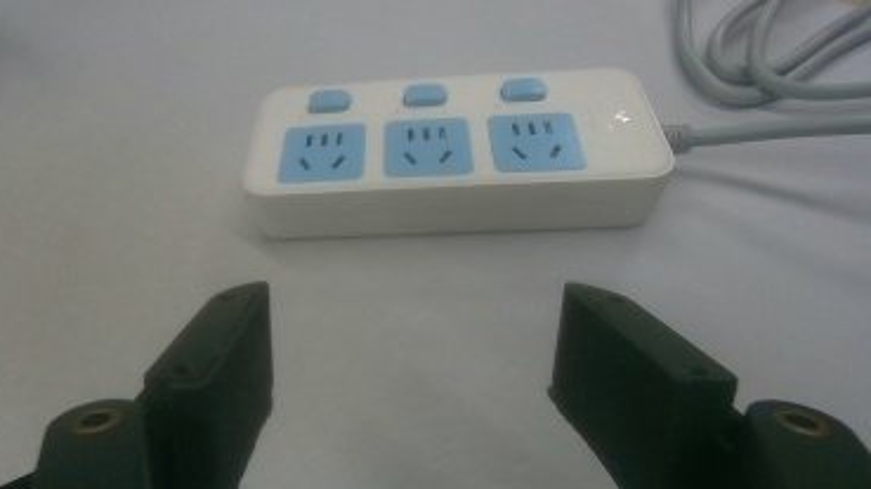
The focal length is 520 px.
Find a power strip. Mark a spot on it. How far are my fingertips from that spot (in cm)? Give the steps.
Where the fingertips would meet: at (410, 313), depth ~ 11.2 cm
Power strip: at (525, 150), depth ~ 19.9 cm
Ahead = object depth - fingertip depth = 19.9 - 11.2 = 8.7 cm
Right of the fingertips ~ 5.2 cm
Down from the fingertips ~ -5.8 cm
Total distance = sqrt(ahead**2 + right**2 + down**2) = sqrt(8.7**2 + 5.2**2 + (-5.8)**2) = 11.7 cm
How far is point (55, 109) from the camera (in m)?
0.29
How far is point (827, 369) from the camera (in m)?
0.17
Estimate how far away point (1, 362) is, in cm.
19.9
